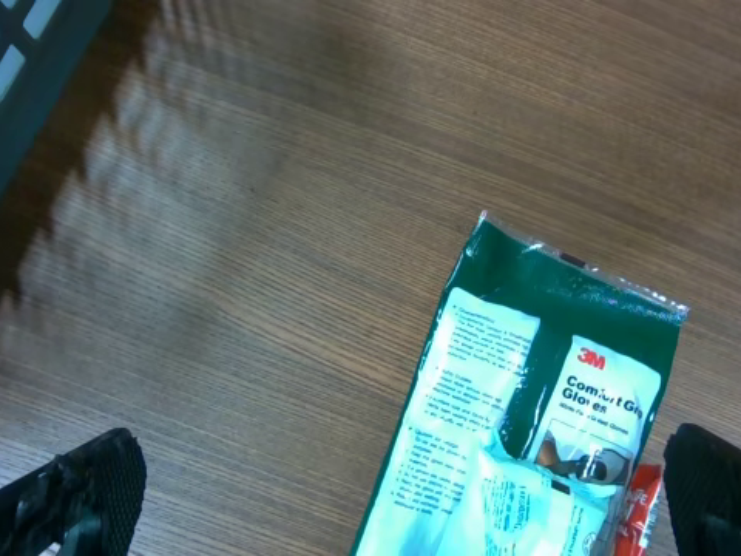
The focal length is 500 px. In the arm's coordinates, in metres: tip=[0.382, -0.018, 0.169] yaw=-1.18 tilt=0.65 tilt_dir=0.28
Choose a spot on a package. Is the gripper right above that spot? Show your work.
Package: at (547, 360)
Where the gripper would land: (374, 405)
Offset right in the picture ≈ 0.092 m
Offset up in the picture ≈ 0.025 m
Picture right, in the arm's axes = (cos(yaw), sin(yaw)) = (cos(-1.18), sin(-1.18)) = (0.381, -0.925)
Picture up, in the arm's axes = (-sin(yaw), cos(yaw)) = (0.925, 0.381)
Move = offset right · picture right + offset up · picture up = 0.092 · (0.381, -0.925) + 0.025 · (0.925, 0.381) = (0.058, -0.076) m
Goal = tip + move = (0.382, -0.018) + (0.058, -0.076) = (0.440, -0.094) m
Length of the move = √(0.058² + (-0.076)²) = 0.096 m
Lined up (within 0.02 m)? 0.096 ≥ 0.02, so no
